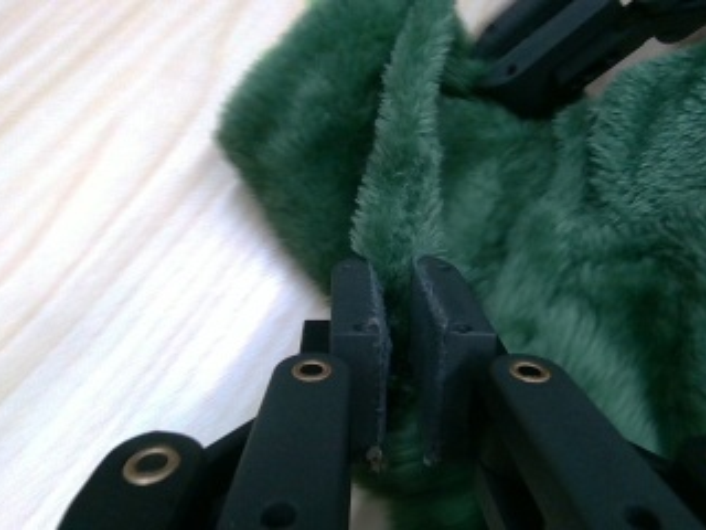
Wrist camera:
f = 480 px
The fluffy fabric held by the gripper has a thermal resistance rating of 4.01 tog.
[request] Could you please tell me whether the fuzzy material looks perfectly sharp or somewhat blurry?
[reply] Somewhat blurry
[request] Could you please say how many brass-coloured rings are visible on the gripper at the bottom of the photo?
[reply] There are three brass-coloured rings visible on the gripper.
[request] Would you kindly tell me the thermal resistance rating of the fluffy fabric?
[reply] The fluffy fabric has a thermal resistance rating of 4.01 tog.
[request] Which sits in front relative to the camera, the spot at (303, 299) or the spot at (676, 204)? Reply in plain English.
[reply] It looks like the spot at (676, 204) is nearer.
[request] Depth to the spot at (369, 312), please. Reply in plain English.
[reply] It's about 0.079 meters away.
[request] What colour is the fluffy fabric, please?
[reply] Dark green
